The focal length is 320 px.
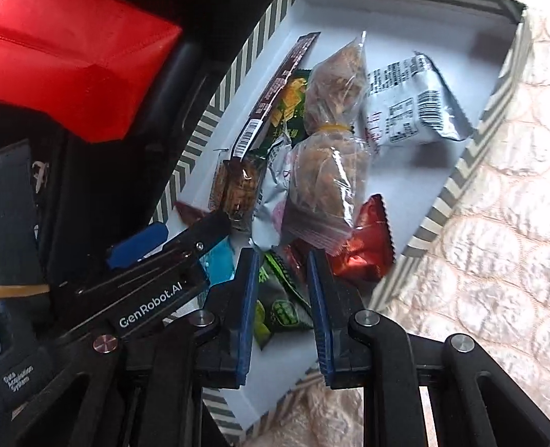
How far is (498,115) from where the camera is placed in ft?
0.39

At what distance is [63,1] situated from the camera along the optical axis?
7.66 inches

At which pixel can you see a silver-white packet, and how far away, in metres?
(408, 100), 0.151 metres

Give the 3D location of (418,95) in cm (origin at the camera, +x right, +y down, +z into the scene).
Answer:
(7.7, -6.6, 14.5)

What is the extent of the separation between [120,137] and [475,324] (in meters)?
0.36

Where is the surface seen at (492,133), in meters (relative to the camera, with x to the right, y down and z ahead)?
(0.109, -0.041, 0.126)

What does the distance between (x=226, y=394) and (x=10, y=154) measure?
217 millimetres

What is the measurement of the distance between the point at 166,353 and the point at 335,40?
0.25 metres

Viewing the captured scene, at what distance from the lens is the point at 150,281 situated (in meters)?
0.13

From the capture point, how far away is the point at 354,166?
153 mm

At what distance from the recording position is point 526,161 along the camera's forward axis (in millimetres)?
120

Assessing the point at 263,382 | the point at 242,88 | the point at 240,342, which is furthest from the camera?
the point at 242,88

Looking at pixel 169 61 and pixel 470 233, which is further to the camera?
pixel 169 61

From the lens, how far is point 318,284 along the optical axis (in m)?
0.10

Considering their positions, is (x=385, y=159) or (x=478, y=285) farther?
(x=385, y=159)

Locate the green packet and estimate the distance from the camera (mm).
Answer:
(279, 300), 191 mm

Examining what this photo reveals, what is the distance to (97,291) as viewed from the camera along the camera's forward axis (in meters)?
0.12

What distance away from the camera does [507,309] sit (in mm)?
119

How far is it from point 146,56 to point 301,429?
1.168 feet
